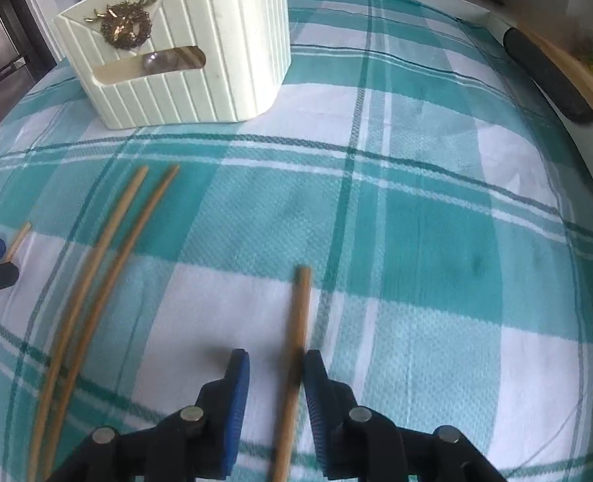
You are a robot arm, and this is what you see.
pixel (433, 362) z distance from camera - 0.118 m
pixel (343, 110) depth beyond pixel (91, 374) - 0.091 m
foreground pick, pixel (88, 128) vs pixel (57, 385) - pixel (57, 385)
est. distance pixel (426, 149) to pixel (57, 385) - 0.273 m
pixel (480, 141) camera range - 0.192 m
